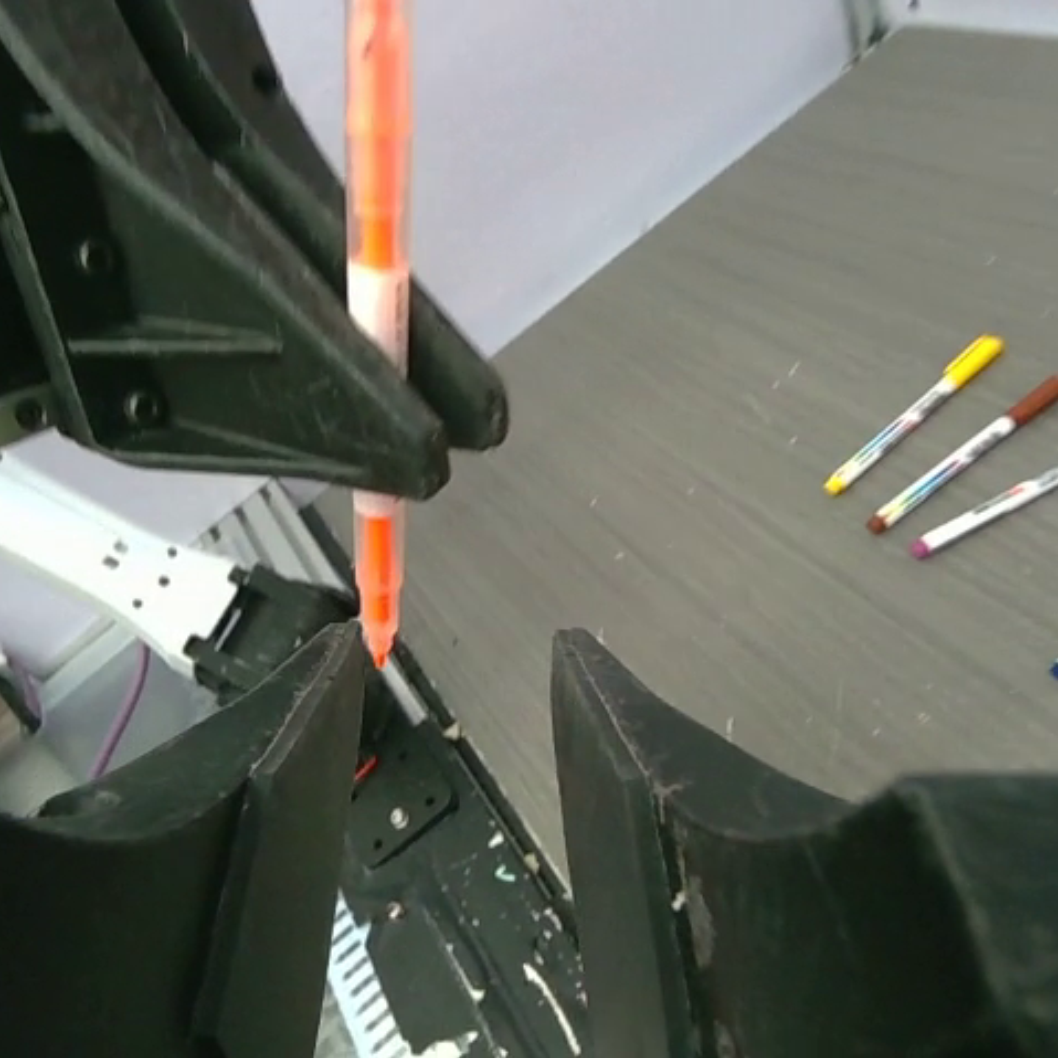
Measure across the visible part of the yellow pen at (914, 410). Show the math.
Physical size ≈ 14.2 cm
Endpoints: (825, 489), (998, 338)
Size in the image = √((998 - 825)² + (489 - 338)²) = 230 px
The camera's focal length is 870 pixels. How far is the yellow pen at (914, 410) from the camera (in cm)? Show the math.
Distance = focal length · physical size / size in the image = 870 · 14.2 / 230 = 53.7 cm
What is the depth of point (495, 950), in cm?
45.5
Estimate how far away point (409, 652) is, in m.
0.61
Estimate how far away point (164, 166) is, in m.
0.14
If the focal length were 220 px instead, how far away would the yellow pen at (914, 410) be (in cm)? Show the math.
Distance = focal length · physical size / size in the image = 220 · 14.2 / 230 = 13.6 cm
